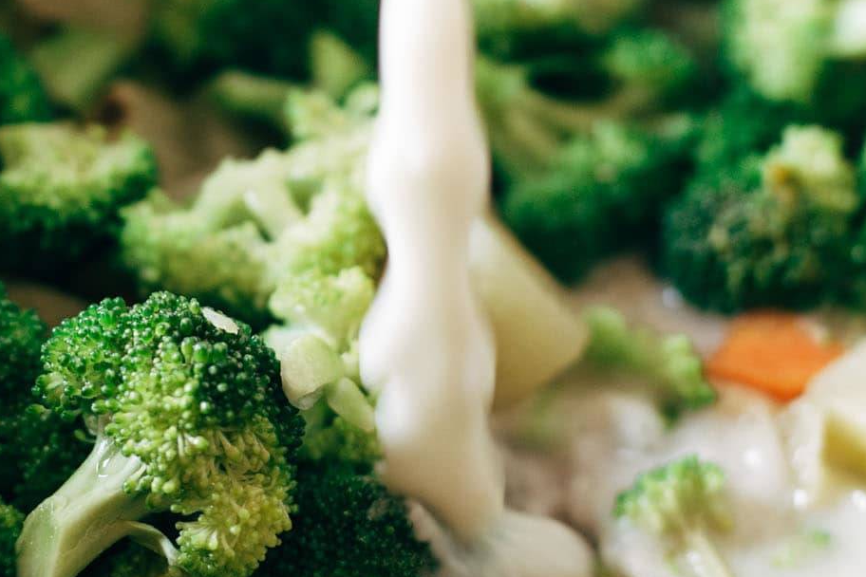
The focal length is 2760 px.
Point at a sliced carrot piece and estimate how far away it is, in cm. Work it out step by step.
Position in the image: (772, 353)
Edges: (712, 355), (843, 351)
Span in pixels = √((843 - 712)² + (355 - 351)²) = 131 px
Physical span ≈ 1.8 cm
Distance = focal length · physical span / span in pixels = 2760 · 1.8 / 131 = 37.9 cm
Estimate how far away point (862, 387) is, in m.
0.372
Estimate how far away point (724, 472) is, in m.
0.371
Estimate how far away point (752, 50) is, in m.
0.409
